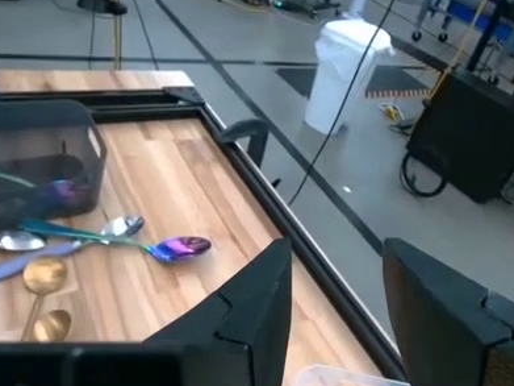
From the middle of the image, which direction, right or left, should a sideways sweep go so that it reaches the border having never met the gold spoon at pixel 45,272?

right

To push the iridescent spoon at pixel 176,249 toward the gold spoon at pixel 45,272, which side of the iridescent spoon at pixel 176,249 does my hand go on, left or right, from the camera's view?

right

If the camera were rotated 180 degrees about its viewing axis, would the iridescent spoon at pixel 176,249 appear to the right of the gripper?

yes

